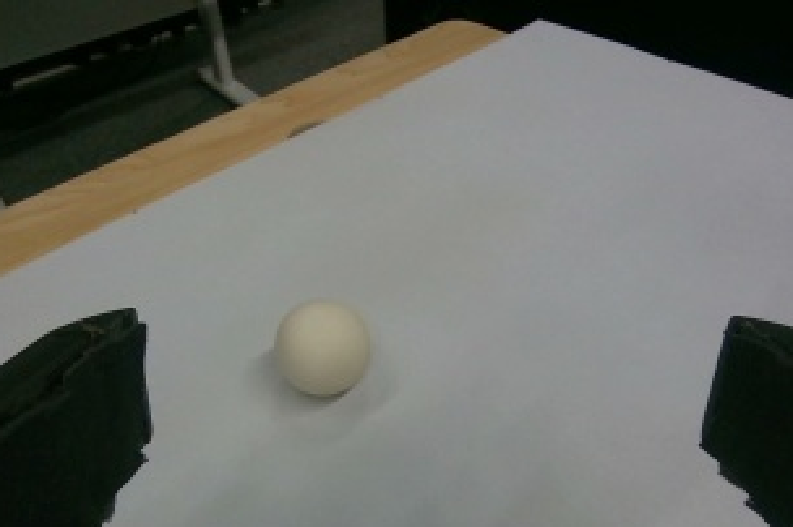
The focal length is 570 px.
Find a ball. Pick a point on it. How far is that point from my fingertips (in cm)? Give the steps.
Where the fingertips would meet: at (424, 346), depth ≈ 11.2 cm
Ball: at (324, 348), depth ≈ 22.0 cm
Forward = object depth − fingertip depth = 22.0 − 11.2 = 10.8 cm
Right of the fingertips ≈ -2.8 cm
Down from the fingertips ≈ 0.7 cm
Total distance = √(forward² + right² + down²) = √(10.8² + (-2.8)² + 0.7²) = 11.2 cm
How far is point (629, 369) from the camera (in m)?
0.248
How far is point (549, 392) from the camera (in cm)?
24.0
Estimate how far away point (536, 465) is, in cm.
21.8
